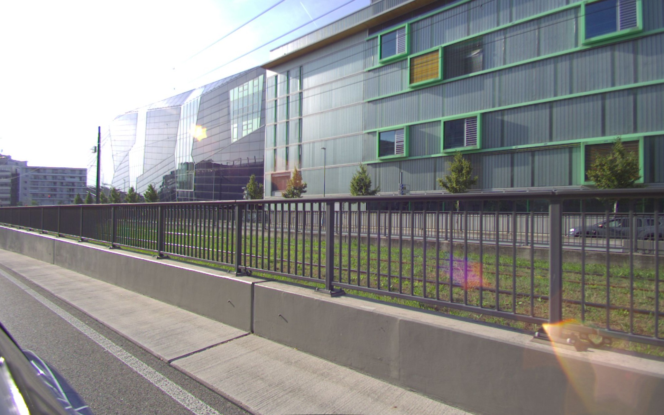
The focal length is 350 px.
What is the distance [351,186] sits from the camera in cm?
3489

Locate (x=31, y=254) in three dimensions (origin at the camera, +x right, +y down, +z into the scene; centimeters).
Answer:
(-1082, 170, 1265)

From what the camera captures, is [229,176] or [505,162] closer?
[505,162]

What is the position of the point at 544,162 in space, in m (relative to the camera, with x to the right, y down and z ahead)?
(18.32, -3.60, 28.99)

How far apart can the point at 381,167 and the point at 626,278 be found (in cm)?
3281

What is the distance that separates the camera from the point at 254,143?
2156 inches

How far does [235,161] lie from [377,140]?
28.3 m

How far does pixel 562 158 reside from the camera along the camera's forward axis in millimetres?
28183

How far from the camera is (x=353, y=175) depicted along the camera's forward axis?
138 feet

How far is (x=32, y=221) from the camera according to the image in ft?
45.6

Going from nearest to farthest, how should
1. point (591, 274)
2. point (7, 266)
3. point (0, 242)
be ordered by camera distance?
point (591, 274), point (7, 266), point (0, 242)

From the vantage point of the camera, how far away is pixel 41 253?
11.7 meters

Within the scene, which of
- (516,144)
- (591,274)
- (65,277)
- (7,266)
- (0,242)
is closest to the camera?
(591,274)

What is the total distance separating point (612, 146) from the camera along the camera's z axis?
2573 cm

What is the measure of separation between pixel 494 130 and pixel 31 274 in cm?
3346

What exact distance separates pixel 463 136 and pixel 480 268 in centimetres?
2732

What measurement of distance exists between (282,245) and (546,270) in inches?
356

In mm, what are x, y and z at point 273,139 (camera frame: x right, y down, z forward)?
(-8018, -9727, 51819)

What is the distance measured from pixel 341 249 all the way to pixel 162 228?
7632 millimetres

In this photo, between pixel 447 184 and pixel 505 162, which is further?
pixel 505 162

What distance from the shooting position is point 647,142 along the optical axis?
24860mm

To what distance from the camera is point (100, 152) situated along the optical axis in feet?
116

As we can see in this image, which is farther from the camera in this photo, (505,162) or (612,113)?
(505,162)
